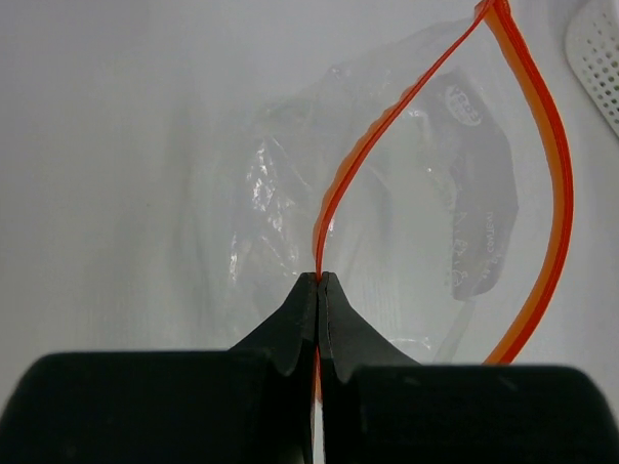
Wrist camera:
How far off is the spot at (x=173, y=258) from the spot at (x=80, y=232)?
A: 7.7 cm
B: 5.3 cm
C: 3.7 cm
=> A: 7.7 cm
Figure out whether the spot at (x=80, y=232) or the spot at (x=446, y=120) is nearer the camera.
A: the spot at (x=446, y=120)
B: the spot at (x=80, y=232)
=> B: the spot at (x=80, y=232)
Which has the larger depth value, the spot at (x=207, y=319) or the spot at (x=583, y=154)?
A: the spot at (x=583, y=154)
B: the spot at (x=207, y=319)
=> A: the spot at (x=583, y=154)
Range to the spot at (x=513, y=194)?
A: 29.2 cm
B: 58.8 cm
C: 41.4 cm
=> C: 41.4 cm
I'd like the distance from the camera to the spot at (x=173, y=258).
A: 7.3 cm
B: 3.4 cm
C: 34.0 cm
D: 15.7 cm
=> C: 34.0 cm
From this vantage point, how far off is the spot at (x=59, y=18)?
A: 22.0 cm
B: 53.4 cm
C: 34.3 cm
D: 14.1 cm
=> C: 34.3 cm
